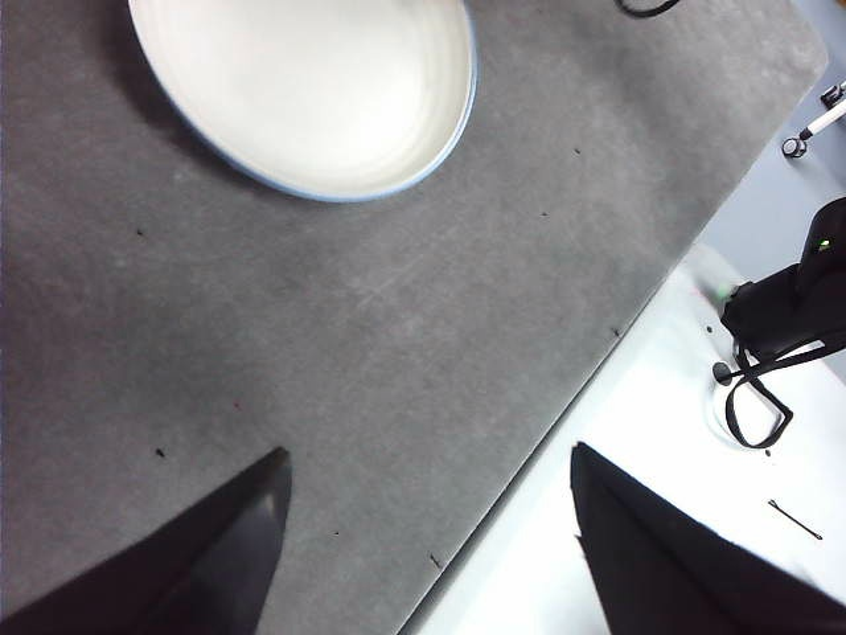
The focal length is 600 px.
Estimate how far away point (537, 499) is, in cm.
37.8
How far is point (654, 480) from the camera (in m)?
0.42
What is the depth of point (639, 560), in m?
0.09
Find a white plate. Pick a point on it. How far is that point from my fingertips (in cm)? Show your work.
Where the fingertips would meet: at (437, 462), depth ≈ 12.3 cm
White plate: at (336, 99), depth ≈ 41.3 cm
Forward = object depth − fingertip depth = 41.3 − 12.3 = 29.0 cm
Right of the fingertips ≈ -6.7 cm
Down from the fingertips ≈ -18.0 cm
Distance = √(forward² + right² + down²) = √(29.0² + (-6.7)² + (-18.0)²) = 34.8 cm
